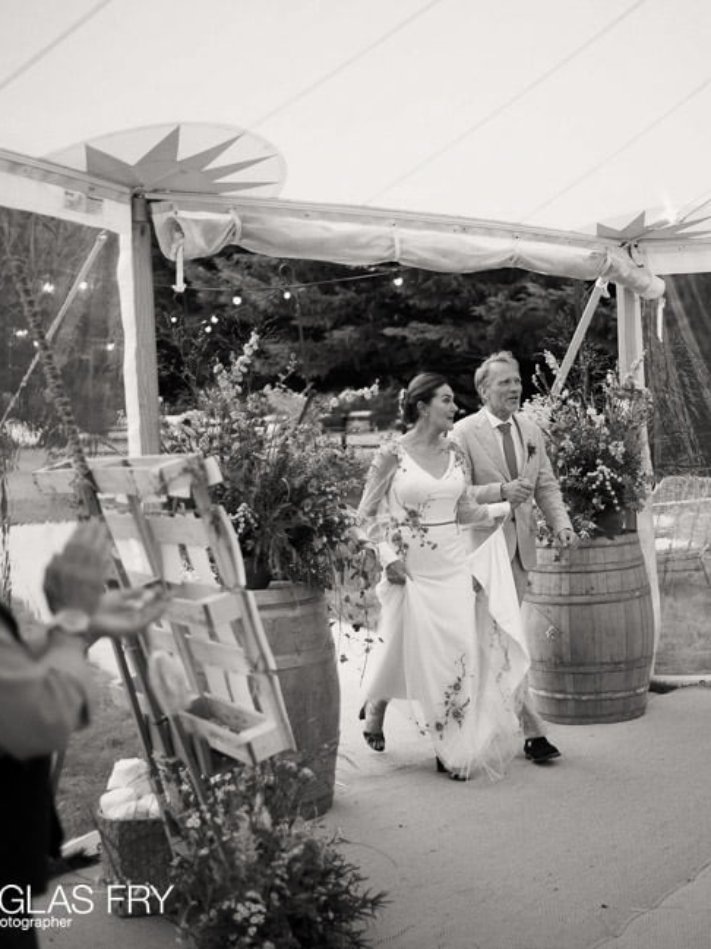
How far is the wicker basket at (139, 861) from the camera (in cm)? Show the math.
Endpoints: (135, 819), (135, 917)
Real size ≈ 31.1 cm
Size in pixels = 917 - 819 = 98 px
Focal length ≈ 1110 px
Depth = focal length * real size / size in pixels = 1110 * 31.1 / 98 = 352.3 cm
